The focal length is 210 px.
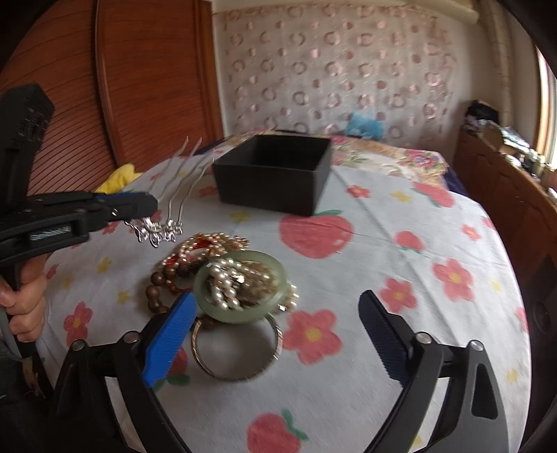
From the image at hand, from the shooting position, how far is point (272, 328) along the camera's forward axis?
0.146 meters

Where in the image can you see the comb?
(155, 235)

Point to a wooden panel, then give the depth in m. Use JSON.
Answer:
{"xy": [139, 87], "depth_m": 0.658}

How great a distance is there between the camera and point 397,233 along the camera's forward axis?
0.687 feet

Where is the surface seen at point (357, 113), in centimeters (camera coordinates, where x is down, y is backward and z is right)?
(-114.2, -167.8, 75.0)

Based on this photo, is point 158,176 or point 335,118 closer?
point 158,176

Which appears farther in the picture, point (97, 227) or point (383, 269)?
point (383, 269)

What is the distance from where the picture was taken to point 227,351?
0.133 m

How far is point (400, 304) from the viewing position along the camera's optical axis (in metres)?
0.147

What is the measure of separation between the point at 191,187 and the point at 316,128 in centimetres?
191.8

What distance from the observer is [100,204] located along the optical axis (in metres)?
0.098

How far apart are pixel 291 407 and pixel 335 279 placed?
0.109m

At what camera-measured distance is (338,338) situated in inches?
5.32

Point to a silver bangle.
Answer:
(236, 352)

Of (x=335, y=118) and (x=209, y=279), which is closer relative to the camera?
(x=209, y=279)

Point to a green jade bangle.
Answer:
(240,289)

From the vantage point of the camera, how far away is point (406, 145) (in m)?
1.630

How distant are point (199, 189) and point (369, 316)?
0.296 m

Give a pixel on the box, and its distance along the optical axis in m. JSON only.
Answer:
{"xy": [274, 174], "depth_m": 0.220}

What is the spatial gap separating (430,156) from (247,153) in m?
1.262

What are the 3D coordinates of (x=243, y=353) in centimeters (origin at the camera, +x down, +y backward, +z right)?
(8.2, -13.1, -2.4)

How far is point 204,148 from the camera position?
45.53 inches
